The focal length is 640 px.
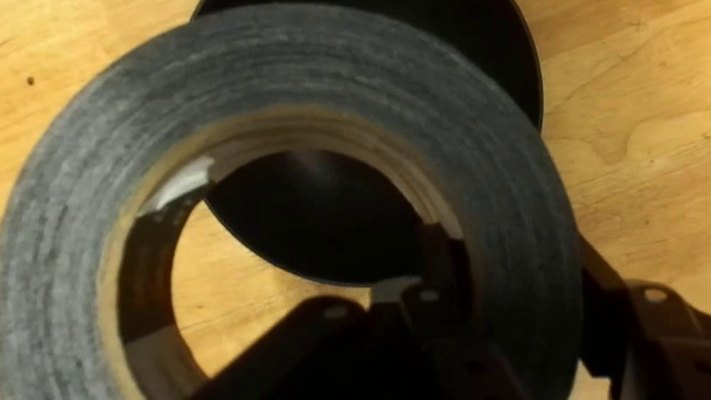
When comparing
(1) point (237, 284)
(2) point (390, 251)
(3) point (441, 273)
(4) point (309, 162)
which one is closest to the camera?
(3) point (441, 273)

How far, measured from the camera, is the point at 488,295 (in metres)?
0.14

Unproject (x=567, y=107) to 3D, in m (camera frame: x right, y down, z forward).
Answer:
(0.121, -0.053, 0.359)

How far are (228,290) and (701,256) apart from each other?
28.6cm

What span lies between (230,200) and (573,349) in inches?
8.48

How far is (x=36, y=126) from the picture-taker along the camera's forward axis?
14.53 inches

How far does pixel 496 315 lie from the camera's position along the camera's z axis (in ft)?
0.47

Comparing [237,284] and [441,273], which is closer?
[441,273]

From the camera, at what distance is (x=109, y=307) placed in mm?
144

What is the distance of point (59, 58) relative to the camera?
0.36 meters

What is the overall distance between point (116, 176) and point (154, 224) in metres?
0.02

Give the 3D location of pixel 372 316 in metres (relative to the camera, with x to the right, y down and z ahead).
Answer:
(0.004, 0.023, 0.129)

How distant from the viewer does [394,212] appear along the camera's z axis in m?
0.35

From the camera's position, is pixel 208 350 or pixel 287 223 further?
pixel 208 350

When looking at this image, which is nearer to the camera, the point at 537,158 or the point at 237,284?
the point at 537,158

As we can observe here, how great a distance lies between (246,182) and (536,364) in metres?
0.22

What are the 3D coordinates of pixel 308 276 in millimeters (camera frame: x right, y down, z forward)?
(-23, 37, 313)

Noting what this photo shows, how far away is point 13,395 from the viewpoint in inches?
5.66

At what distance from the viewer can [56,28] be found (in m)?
0.36

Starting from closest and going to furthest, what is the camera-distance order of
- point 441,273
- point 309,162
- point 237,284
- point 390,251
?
point 441,273 → point 390,251 → point 309,162 → point 237,284

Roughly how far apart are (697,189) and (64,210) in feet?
1.14

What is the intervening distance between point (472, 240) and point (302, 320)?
46 millimetres

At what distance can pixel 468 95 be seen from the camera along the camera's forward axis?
0.14 meters
